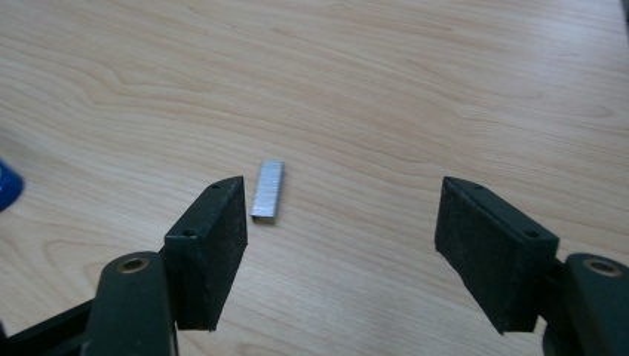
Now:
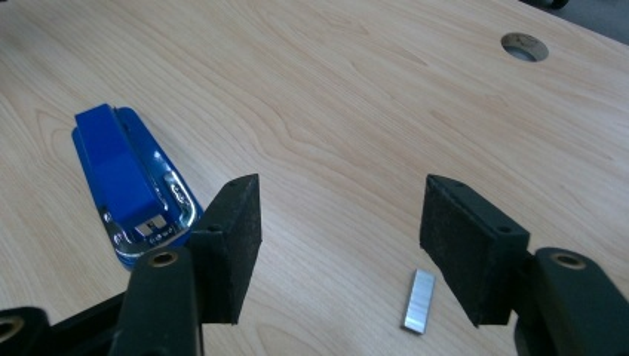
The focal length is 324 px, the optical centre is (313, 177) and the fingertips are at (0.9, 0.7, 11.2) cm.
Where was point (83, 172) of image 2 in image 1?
out of view
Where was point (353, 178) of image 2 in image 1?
[195, 103]
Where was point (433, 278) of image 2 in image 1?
[281, 166]
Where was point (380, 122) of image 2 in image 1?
[221, 49]
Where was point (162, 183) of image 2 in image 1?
out of view
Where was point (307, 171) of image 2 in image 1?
[143, 108]
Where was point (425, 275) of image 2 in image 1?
[271, 163]
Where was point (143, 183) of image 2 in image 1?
out of view
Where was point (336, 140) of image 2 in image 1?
[174, 74]
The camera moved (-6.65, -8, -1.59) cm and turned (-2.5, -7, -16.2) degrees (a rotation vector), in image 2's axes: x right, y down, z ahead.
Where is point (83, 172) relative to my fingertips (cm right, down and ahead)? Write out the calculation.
Match in image 1: out of view, so can't triangulate
Estimated depth: about 22.2 cm
Right of the camera: about -16.0 cm
Down from the camera: about -0.3 cm
From the fingertips = (right, down, depth) - fingertips = (-16.0, -0.3, 22.2) - (0.9, 0.7, 11.2) = (-16.9, -1.0, 11.0) cm
Would closing now pinch that exact spot? no
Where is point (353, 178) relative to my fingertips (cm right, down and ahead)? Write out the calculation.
Match in image 1: (195, 103)
Lens distortion: small
Corrected for the turn = (195, 103) rotated by (2.5, 7, 16.2) degrees = (263, 67)
Shift in y = 67 - 178 = -111 px
Pixels from centre = 67 - 177 = -110 px
Depth = (focal length * move down - pixels from centre * move ahead) / shift = (324 * (-8) - (-110) * (-1.59)) / (-111) = (-2592 - 174.9) / (-111) = -2766.9 / (-111) = 24.9 cm
Right of the camera = (x - centre x) * depth / focal length = (353 - 313) * 24.9 / 324 = 3.1 cm
Down from the camera = (y - centre y) * depth / focal length = (178 - 177) * 24.9 / 324 = 0.1 cm
From the fingertips = (right, down, depth) - fingertips = (3.1, 0.1, 24.9) - (0.9, 0.7, 11.2) = (2.2, -0.6, 13.7) cm
Would closing now pinch that exact spot? no
